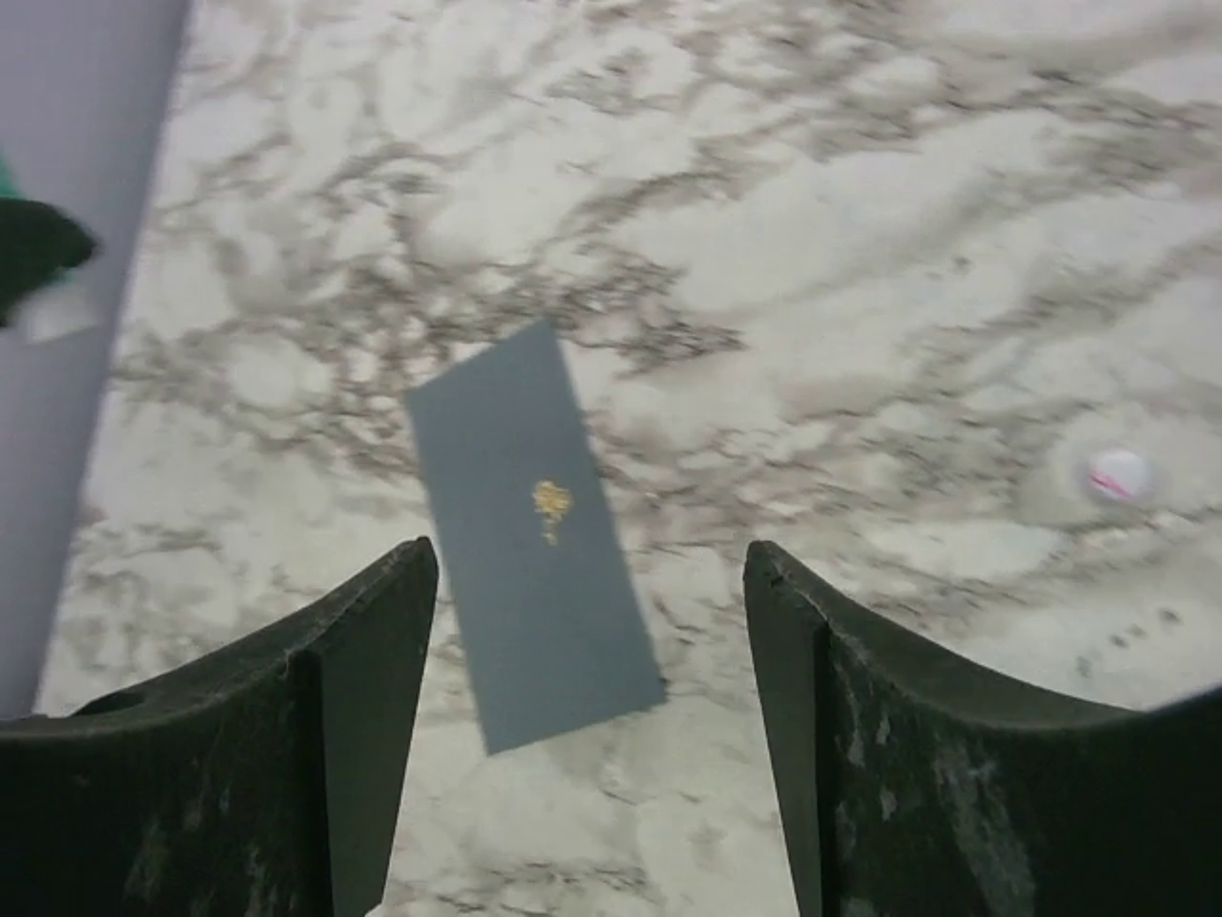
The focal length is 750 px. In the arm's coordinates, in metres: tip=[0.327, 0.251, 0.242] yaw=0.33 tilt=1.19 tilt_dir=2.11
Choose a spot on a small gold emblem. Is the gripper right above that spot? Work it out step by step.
Small gold emblem: pixel (554, 501)
Going straight down, the gripper lands at: (836, 619)
Gap right in the image ≈ -0.143 m
Gap up in the image ≈ 0.069 m
Image right, in the arm's axes = (cos(yaw), sin(yaw)) = (cos(0.33), sin(0.33)) = (0.946, 0.324)
Image up, in the arm's axes = (-sin(yaw), cos(yaw)) = (-0.324, 0.946)
Move = gap right · image right + gap up · image up = -0.143 · (0.946, 0.324) + 0.069 · (-0.324, 0.946) = (-0.158, 0.019) m
New position = tip + move = (0.327, 0.251) + (-0.158, 0.019) = (0.169, 0.270) m
Length of the move = √((-0.158)² + 0.019²) = 0.159 m
Lined up (within 0.02 m)? 0.159 ≥ 0.02, so no
